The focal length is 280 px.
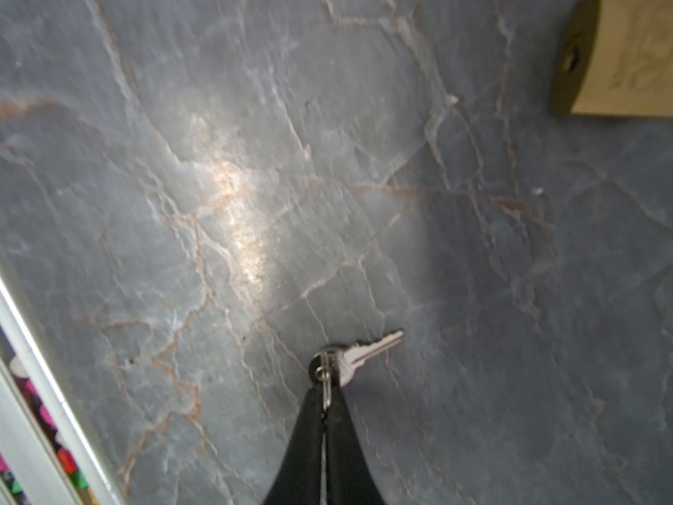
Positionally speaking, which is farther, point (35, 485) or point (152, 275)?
point (35, 485)

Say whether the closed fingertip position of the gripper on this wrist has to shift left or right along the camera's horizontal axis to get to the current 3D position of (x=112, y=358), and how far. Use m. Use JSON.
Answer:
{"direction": "left", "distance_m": 0.072}

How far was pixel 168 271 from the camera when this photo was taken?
0.289 ft

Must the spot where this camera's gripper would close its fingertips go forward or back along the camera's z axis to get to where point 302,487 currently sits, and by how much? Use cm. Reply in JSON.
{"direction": "back", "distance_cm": 3.8}

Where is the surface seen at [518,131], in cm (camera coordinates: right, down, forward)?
(4.9, -3.1, 7.8)

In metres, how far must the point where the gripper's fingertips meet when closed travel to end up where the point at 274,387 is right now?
0.016

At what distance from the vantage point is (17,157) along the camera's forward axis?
0.263 feet

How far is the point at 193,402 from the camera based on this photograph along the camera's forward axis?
0.100m

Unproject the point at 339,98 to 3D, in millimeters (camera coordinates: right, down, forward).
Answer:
(1, -40, 76)

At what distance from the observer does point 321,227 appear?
0.278 ft

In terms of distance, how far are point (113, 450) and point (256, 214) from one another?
10.4 cm

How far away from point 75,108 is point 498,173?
122 millimetres

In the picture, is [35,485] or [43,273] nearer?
[43,273]

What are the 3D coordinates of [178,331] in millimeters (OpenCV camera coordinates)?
(-53, 25, 93)

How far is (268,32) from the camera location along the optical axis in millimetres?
73

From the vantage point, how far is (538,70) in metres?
0.075

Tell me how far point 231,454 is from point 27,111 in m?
0.123

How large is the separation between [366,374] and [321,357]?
1.6 centimetres

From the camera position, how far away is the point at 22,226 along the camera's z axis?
8.5 cm

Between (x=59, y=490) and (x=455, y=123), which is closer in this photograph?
(x=455, y=123)

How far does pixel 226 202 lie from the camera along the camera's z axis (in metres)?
0.083

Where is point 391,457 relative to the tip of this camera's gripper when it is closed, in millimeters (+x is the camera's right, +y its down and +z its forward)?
(25, 20, 8)

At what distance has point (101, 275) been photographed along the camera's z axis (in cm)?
8.9

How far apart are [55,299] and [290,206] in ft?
0.282

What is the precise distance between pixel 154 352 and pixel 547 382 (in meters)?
0.131
